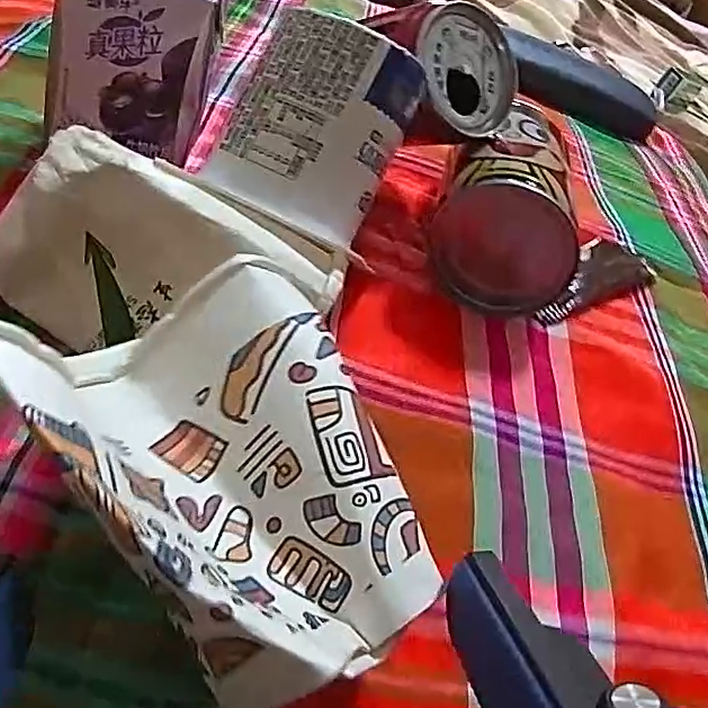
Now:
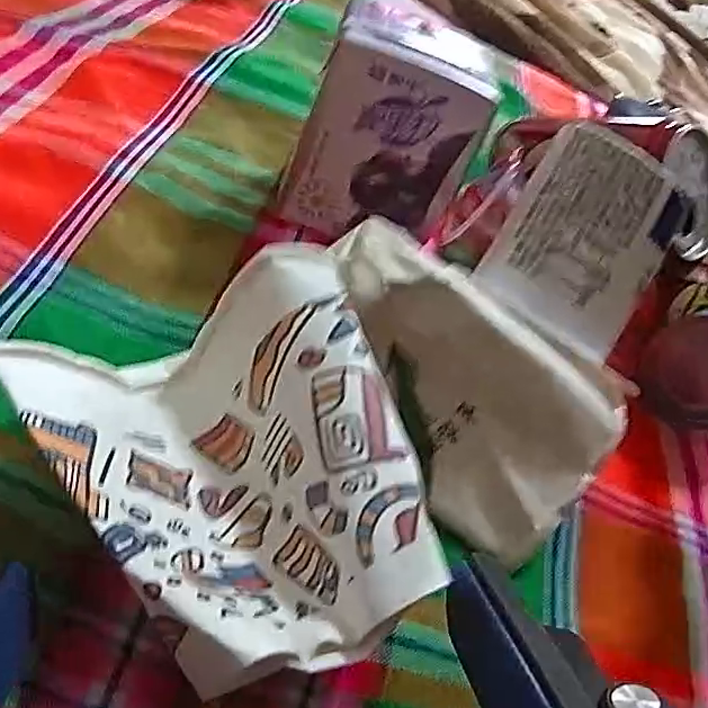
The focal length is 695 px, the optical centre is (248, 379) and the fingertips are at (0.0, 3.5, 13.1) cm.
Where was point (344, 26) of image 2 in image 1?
out of view
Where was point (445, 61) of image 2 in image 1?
out of view
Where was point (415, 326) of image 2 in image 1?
[104, 213]
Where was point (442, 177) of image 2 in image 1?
[181, 88]
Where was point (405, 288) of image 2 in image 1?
[88, 177]
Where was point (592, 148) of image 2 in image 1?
[299, 24]
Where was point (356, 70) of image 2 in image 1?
[76, 0]
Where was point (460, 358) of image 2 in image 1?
[149, 237]
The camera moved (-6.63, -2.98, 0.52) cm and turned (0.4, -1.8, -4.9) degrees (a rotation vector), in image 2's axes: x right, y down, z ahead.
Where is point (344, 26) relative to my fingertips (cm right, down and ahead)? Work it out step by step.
Same point in image 1: out of view, so can't triangulate
Depth: about 17.8 cm
Right of the camera: about 2.7 cm
Down from the camera: about -10.0 cm
From the fingertips = (right, down, depth) - fingertips = (2.7, -10.0, 17.8) - (0.0, 3.5, 13.1) = (2.7, -13.5, 4.7) cm
If I closed now, would that point be between the fingertips? no
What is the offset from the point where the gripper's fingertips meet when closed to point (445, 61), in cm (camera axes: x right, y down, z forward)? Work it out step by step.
Same point in image 1: out of view, so can't triangulate
Depth: about 18.0 cm
Right of the camera: about 5.7 cm
Down from the camera: about -9.2 cm
From the fingertips = (right, down, depth) - fingertips = (5.7, -9.2, 18.0) - (0.0, 3.5, 13.1) = (5.7, -12.7, 4.9) cm
If I closed now, would that point be between the fingertips? no
